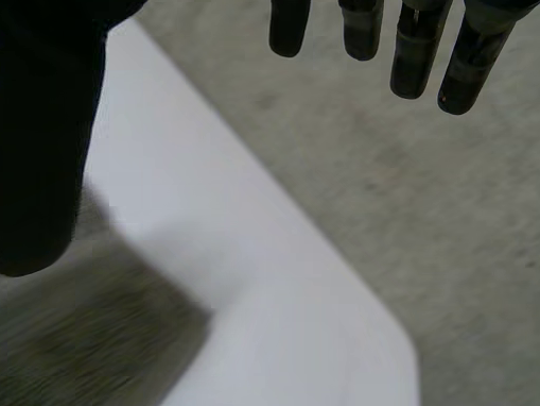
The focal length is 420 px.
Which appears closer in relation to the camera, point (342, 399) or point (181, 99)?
point (342, 399)

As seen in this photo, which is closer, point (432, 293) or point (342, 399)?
point (342, 399)

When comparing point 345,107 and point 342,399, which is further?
point 345,107

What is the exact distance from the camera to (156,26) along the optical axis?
2.150 feet

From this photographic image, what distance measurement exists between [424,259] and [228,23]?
1.502ft

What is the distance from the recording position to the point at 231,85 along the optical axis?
0.646 m

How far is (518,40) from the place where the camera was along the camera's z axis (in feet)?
1.734

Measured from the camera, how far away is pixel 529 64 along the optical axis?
53.1 cm

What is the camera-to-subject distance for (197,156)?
539 mm

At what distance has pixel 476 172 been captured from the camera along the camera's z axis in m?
0.579

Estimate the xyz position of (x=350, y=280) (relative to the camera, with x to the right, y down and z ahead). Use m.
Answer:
(0.123, 0.117, 0.630)

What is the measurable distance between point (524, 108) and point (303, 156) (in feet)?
0.993

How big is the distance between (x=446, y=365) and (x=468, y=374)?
0.037 meters

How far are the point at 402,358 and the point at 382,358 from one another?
0.068m

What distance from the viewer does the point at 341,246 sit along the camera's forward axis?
660 mm

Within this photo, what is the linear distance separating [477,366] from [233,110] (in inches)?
22.02

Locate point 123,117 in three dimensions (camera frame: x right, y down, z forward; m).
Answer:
(-0.164, -0.096, 0.474)

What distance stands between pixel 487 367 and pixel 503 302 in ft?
0.382

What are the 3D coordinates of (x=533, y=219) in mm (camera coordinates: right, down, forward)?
(367, 23, 574)

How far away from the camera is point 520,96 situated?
543mm

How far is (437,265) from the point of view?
626 millimetres
